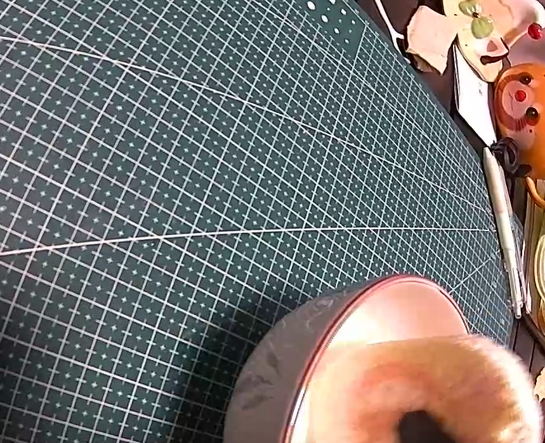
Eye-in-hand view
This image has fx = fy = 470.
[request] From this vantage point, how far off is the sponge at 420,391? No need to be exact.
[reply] 13 centimetres
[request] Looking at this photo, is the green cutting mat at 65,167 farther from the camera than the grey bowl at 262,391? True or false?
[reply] True
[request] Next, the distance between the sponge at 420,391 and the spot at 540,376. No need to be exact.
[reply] 40 centimetres
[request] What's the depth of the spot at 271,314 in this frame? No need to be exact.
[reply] 19 centimetres
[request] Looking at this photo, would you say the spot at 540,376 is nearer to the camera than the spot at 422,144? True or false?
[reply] False
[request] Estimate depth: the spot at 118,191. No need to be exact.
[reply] 15 centimetres
